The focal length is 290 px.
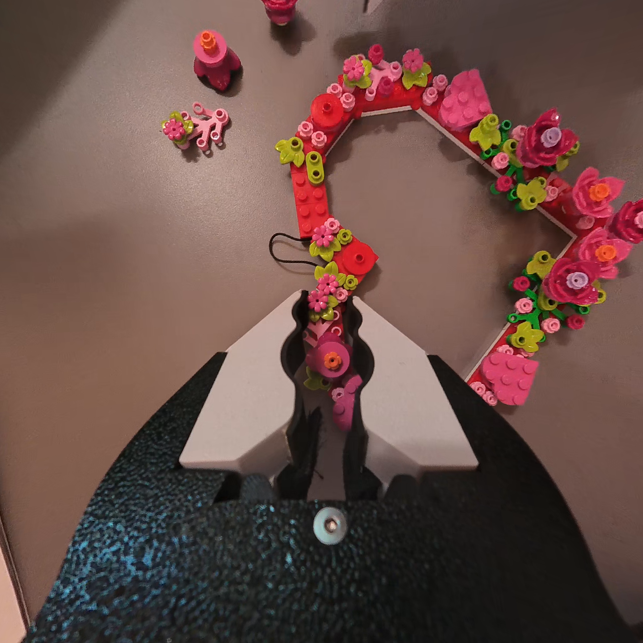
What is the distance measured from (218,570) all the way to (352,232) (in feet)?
0.478

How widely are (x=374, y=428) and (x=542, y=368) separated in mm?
140

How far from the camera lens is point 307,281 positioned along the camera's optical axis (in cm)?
15.5

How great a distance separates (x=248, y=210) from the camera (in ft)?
0.510

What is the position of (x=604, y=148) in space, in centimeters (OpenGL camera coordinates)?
(15.9, 9.7, -16.0)

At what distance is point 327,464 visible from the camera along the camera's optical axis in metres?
0.153

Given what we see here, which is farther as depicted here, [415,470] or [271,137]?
[271,137]

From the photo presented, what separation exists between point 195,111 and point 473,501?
195mm

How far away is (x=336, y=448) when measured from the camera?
0.153m

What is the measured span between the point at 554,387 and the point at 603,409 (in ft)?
0.102

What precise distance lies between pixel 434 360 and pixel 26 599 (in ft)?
0.769

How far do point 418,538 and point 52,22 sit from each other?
0.883 feet

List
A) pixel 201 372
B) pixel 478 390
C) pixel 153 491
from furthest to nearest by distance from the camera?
1. pixel 478 390
2. pixel 201 372
3. pixel 153 491

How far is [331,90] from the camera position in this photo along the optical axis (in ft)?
0.467

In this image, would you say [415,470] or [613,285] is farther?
[613,285]

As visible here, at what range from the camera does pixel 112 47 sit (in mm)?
155

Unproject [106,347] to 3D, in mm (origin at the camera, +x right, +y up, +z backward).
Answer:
(-112, -14, -152)

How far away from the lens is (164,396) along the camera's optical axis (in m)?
0.152

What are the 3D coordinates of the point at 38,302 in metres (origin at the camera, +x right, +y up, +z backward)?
(-0.146, 0.009, -0.151)

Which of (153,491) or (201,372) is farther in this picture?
(201,372)

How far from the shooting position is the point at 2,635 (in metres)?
0.145

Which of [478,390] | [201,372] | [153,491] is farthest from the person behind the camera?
[478,390]

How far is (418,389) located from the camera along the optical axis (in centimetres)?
8.1
